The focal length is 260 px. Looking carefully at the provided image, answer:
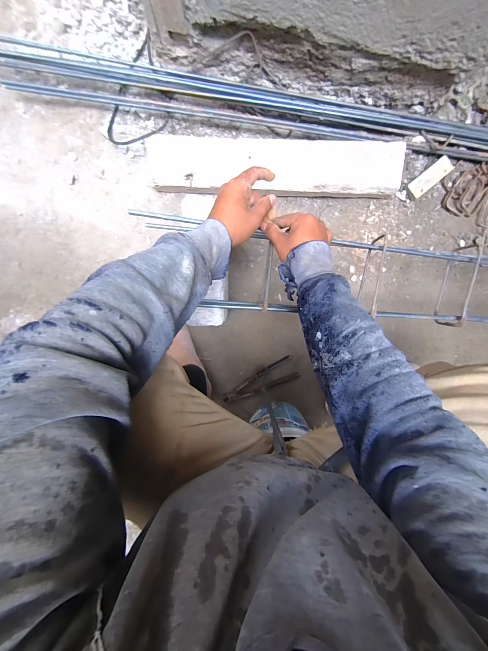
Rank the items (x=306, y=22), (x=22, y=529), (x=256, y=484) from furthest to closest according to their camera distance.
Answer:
(x=306, y=22) → (x=256, y=484) → (x=22, y=529)

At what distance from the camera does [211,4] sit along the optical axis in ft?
1.485

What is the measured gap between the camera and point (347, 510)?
26.0 cm

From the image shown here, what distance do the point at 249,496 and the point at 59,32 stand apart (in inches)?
38.51

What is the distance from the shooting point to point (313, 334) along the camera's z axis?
348 millimetres

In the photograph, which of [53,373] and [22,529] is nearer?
[22,529]

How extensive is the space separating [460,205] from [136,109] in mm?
820

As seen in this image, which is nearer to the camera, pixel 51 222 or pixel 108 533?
pixel 108 533

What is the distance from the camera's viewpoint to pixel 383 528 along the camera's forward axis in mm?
230

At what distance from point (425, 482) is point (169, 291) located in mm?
304

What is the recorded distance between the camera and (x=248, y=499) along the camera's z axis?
0.245 meters

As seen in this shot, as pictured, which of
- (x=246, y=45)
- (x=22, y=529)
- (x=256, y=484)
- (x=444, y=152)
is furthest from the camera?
(x=444, y=152)

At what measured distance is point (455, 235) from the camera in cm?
67.8

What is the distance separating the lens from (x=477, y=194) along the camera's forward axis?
0.653 m

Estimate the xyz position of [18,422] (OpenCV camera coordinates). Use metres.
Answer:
(-0.136, 0.059, 0.157)

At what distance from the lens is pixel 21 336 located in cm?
20.2

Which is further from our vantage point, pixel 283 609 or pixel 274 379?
pixel 274 379

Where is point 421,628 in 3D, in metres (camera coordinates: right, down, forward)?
(0.113, 0.192, 0.166)

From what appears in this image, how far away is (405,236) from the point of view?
67.7 centimetres

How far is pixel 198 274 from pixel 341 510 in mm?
295

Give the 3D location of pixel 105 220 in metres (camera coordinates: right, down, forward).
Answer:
(-0.344, -0.262, 0.649)

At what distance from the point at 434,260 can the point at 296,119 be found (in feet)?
1.628

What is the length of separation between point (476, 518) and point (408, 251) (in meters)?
0.426
